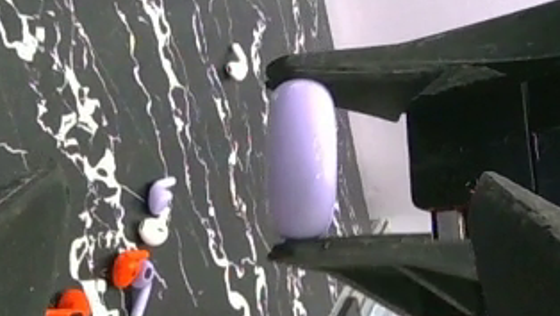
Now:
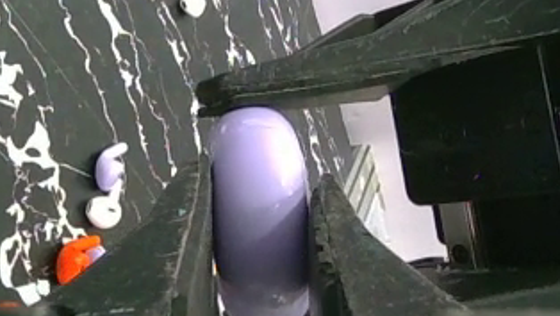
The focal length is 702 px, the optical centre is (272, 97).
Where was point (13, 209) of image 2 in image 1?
[84, 216]
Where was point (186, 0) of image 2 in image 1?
[231, 65]
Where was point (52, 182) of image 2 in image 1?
[115, 200]
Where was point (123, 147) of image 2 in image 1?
[172, 180]
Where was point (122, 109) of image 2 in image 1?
[173, 149]
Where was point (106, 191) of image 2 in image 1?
[156, 215]
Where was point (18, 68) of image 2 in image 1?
[97, 102]
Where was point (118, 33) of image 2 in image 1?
[174, 85]
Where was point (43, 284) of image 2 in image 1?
[101, 283]
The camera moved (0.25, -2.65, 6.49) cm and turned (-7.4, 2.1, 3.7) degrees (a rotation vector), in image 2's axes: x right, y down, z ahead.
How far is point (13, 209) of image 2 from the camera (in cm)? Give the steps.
Match in image 1: (84, 216)
Lens distortion: small
Corrected for the turn = (84, 216) rotated by (7.4, -2.1, -3.7) degrees = (64, 138)
Disparity in y = 138 - 209 = -71 px
Pixels from centre = 138 - 97 = 41 px
Depth = (focal length * move down - pixels from centre * move ahead) / disparity = (702 * (-2.65) - 41 * 6.49) / (-71) = (-1860.3 - 266.09) / (-71) = -2126.39 / (-71) = 29.9 cm
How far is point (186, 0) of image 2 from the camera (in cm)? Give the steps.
Match in image 1: (231, 65)
Lens distortion: small
Corrected for the turn = (231, 65) rotated by (7.4, -2.1, -3.7) degrees = (199, -23)
Disparity in y = -23 - 0 = -23 px
Pixels from centre = -23 - 97 = -120 px
Depth = (focal length * move down - pixels from centre * move ahead) / disparity = (702 * (-2.65) - (-120) * 6.49) / (-23) = (-1860.3 - (-778.8)) / (-23) = -1081.5 / (-23) = 47.0 cm
